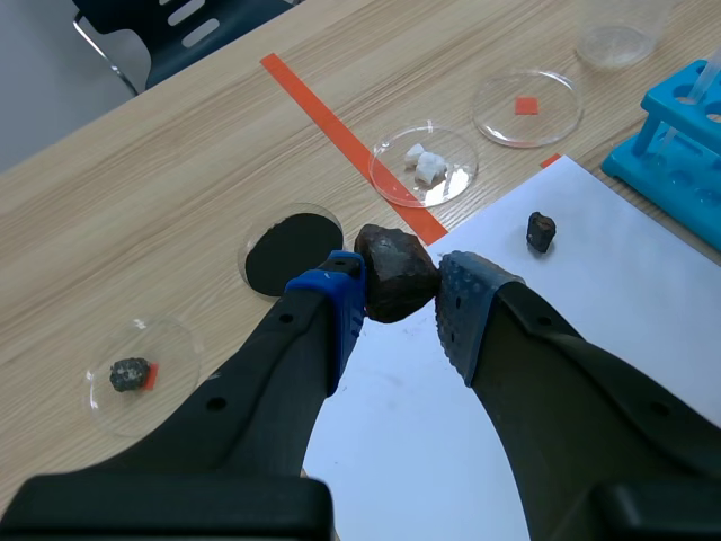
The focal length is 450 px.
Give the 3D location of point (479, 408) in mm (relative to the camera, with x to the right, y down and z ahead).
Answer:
(72, 82, 277)

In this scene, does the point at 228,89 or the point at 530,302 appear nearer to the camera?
the point at 530,302

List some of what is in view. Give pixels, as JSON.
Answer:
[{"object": "rock", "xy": [394, 272]}]

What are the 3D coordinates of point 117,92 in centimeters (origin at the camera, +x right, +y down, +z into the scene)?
(-56.6, -42.7, 100.7)

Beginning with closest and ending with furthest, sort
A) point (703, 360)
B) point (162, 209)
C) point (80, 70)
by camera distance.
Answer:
1. point (703, 360)
2. point (162, 209)
3. point (80, 70)

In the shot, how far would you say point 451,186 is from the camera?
36.5 centimetres

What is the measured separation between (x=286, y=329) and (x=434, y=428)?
208 mm

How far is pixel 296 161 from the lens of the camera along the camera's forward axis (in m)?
0.414

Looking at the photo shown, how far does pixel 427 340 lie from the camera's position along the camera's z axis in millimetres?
306

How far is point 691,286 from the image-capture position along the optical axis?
288 mm

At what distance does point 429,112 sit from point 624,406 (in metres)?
0.385

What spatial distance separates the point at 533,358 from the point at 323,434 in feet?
0.721

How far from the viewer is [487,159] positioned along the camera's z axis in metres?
0.372

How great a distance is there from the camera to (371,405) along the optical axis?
11.47 inches

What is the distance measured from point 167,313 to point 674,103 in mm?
388

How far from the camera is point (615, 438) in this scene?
0.232 ft

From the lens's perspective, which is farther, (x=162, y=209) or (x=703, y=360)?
(x=162, y=209)

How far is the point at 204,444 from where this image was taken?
0.067 metres
